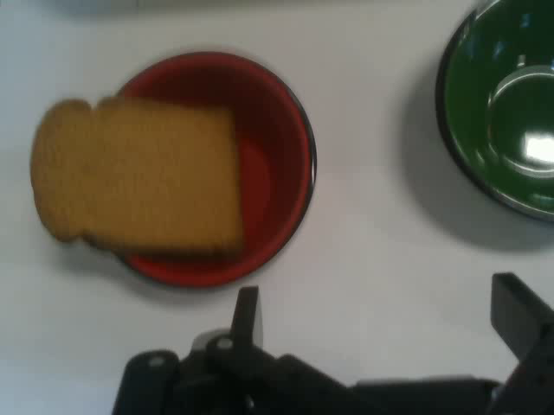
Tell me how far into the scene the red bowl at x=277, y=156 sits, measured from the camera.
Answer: 0.382 metres
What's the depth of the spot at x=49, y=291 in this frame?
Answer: 0.400 metres
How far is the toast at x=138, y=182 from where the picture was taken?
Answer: 0.349 metres
